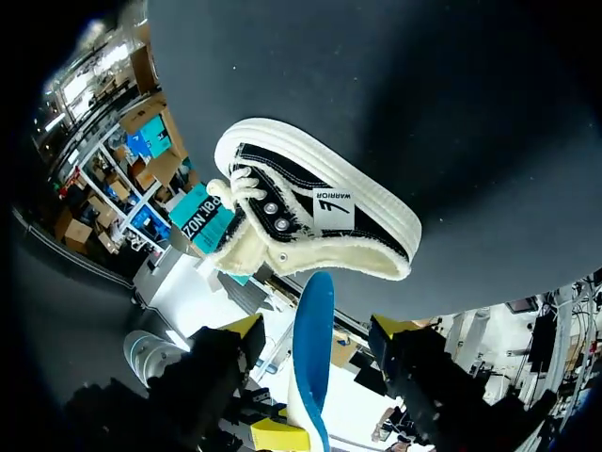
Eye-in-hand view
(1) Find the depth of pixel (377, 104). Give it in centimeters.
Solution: 10.9 cm.
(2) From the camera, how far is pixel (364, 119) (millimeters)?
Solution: 125 mm.
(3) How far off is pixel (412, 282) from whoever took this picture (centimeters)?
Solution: 26.6 cm.
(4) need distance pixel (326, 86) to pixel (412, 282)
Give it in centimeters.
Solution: 27.0 cm.
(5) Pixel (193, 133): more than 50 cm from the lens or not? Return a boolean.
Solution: False
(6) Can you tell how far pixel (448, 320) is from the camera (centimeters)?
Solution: 191.1 cm.
